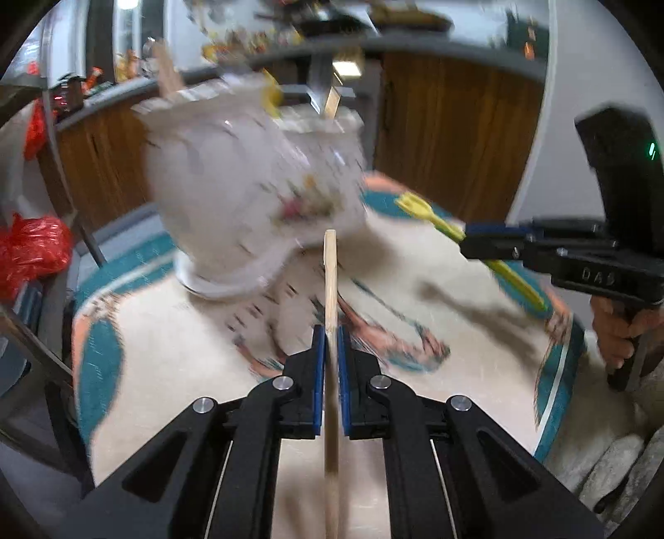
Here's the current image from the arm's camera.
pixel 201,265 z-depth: 0.171 metres
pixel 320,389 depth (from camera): 0.080 metres
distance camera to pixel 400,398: 0.070 metres
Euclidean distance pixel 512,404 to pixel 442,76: 0.626 metres
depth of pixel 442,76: 0.414 metres
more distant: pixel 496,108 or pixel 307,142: pixel 496,108
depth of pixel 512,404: 0.127 metres
